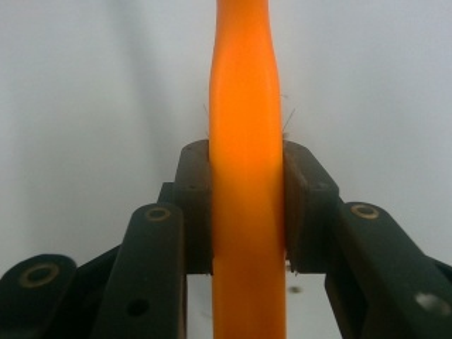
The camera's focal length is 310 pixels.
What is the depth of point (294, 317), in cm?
19.0
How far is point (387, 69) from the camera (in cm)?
22.1
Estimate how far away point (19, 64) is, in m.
0.198
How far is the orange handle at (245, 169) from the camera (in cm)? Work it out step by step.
Physical span ≈ 2.0 cm
Opposite edges: (213, 170), (282, 168)
Span in the image = sqrt((282 - 213)^2 + (170 - 168)^2) = 69 px
Depth = focal length * physical span / span in the image = 310 * 2.0 / 69 = 9.0 cm
